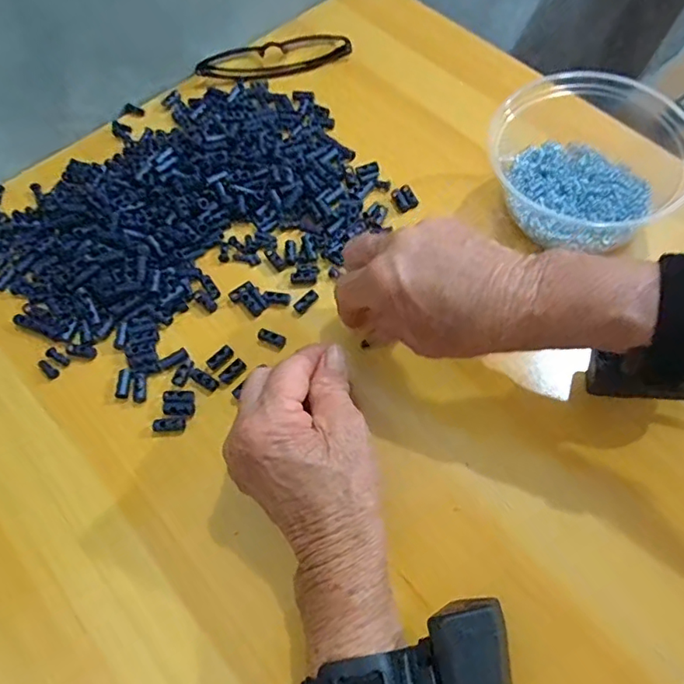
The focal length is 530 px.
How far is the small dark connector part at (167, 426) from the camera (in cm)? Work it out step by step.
Endpoints: (151, 425), (186, 425)
Physical span ≈ 2.2 cm
Apparent span = 186 - 151 = 35 px
Depth = focal length * physical span / apparent span = 530 * 2.2 / 35 = 33.3 cm
